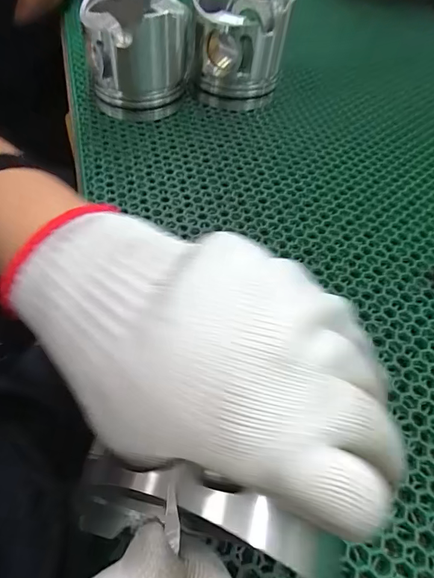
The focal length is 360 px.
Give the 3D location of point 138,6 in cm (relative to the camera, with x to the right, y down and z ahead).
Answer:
(-9.1, -30.7, 42.1)

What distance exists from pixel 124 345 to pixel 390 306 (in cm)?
26.1

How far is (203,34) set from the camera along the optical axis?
403mm

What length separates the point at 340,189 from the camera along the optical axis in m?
0.393

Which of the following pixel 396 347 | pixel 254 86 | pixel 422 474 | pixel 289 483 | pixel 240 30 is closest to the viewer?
pixel 289 483

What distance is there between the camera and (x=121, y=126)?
0.425 metres

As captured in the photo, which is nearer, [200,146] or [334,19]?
[200,146]

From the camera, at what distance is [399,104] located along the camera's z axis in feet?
2.150

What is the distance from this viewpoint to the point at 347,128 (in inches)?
18.26

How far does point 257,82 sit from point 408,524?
1.439ft

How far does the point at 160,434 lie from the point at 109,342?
0.108ft

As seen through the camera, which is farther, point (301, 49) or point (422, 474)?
point (301, 49)

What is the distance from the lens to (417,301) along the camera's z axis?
315 millimetres

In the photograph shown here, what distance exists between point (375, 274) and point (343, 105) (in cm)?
27.3

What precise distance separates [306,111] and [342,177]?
4.63 inches

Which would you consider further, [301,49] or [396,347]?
[301,49]

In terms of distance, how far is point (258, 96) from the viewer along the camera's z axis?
45.5 centimetres

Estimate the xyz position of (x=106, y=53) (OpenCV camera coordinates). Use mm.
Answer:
(-116, -236, 382)

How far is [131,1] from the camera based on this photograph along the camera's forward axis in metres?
0.418

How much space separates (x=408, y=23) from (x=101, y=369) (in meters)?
0.878

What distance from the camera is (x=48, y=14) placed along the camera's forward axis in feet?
1.861

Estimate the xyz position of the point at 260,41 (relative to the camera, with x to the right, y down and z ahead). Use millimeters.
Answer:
(41, -252, 408)

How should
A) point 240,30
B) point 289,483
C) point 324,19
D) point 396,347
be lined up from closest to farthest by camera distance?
point 289,483
point 396,347
point 240,30
point 324,19
